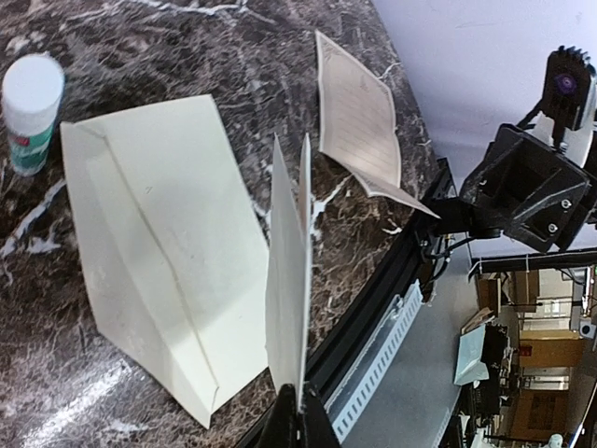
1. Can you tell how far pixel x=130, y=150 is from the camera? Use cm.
19 centimetres
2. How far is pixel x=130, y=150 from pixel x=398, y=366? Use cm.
42 centimetres
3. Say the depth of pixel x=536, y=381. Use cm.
393 centimetres
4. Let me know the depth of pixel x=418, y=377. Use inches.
18 inches
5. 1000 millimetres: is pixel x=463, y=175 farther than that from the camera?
no
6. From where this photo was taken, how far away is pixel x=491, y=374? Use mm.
2677 millimetres
